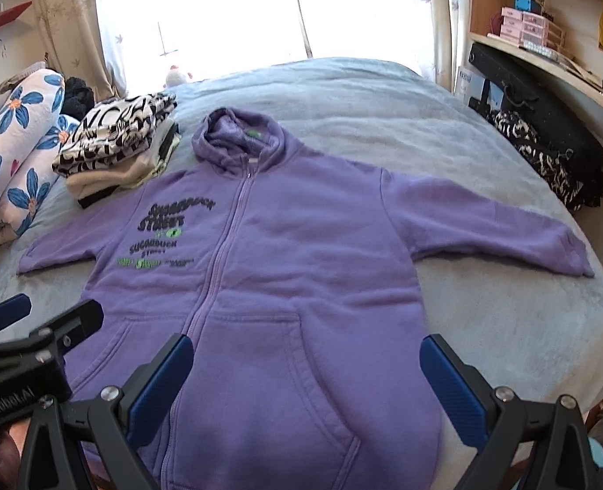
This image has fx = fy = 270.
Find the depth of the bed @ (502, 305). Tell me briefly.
The depth is 10.2 inches.
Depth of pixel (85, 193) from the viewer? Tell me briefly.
20.2 inches or so.
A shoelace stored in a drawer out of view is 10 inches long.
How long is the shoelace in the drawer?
The shoelace is 10 inches long.
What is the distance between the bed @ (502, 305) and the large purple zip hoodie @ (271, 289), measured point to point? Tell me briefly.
That's roughly 11.4 inches.
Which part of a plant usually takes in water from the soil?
The roots usually take in water from the soil.
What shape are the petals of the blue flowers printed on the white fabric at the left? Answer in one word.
Oval
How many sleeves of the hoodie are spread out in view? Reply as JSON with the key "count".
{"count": 2}
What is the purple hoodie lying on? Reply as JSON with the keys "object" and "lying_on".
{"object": "purple hoodie", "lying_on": "bed"}
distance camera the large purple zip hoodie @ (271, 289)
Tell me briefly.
Roughly 12.0 inches from the viewpoint.
